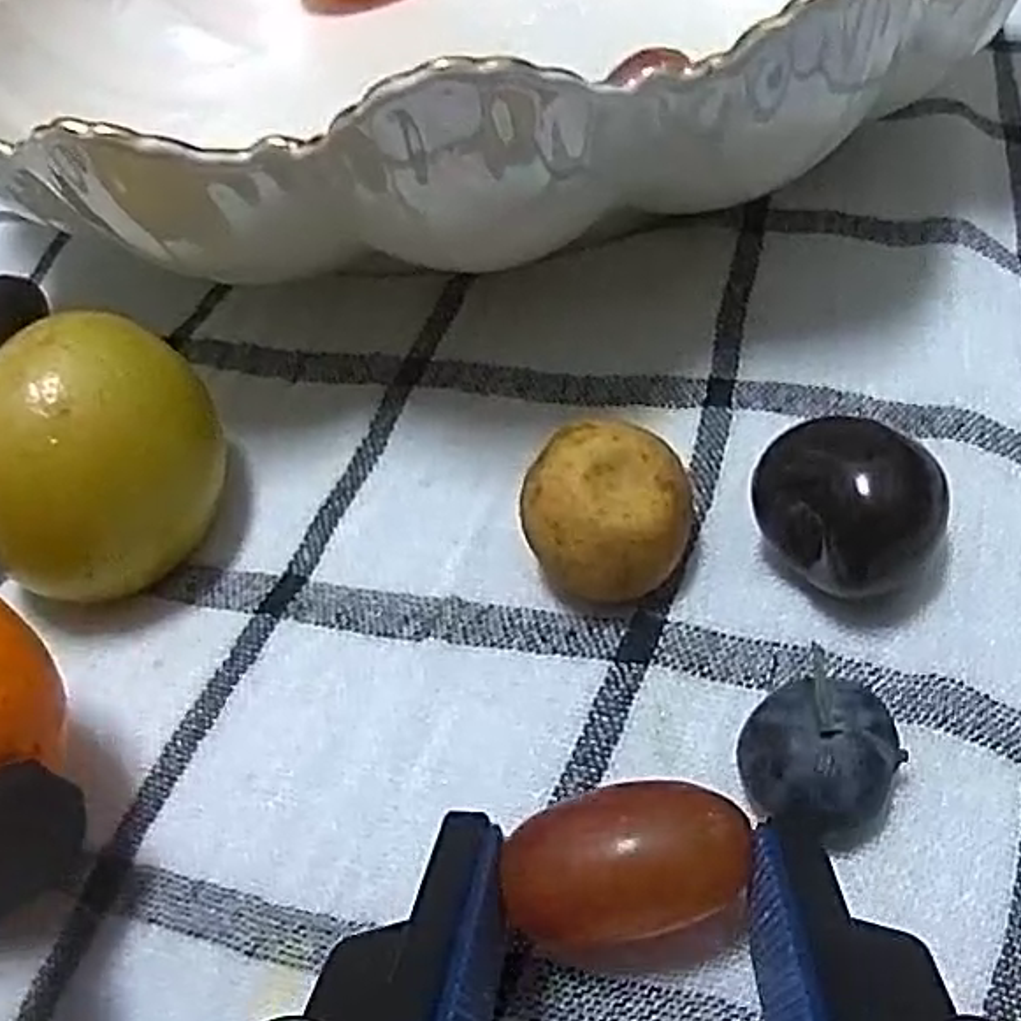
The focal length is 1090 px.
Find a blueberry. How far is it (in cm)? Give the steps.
Position in the image: (818, 756)
Endpoints: (741, 727), (894, 786)
Apparent size = √((894 - 741)² + (786 - 727)²) = 164 px
Real size ≈ 2.1 cm
Distance = focal length · real size / apparent size = 1090 · 2.1 / 164 = 14.0 cm
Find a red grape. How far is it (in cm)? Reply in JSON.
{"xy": [629, 865], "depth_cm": 11.4}
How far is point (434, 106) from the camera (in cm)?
13.9
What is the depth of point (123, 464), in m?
0.153
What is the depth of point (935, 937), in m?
0.124
